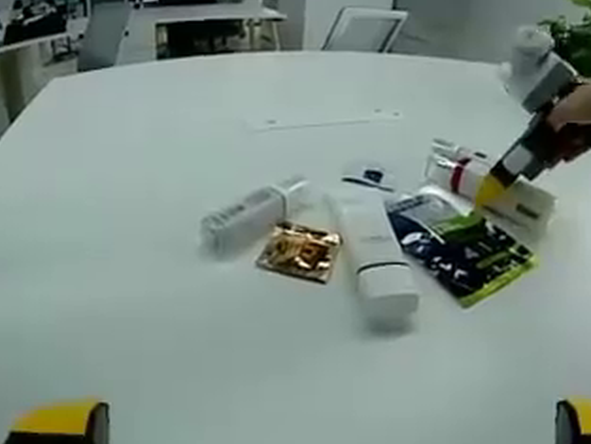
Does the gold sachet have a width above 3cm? Yes.
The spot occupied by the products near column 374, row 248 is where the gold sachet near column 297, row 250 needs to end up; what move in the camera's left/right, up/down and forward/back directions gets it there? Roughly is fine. 7cm right, 0cm up, 3cm back.
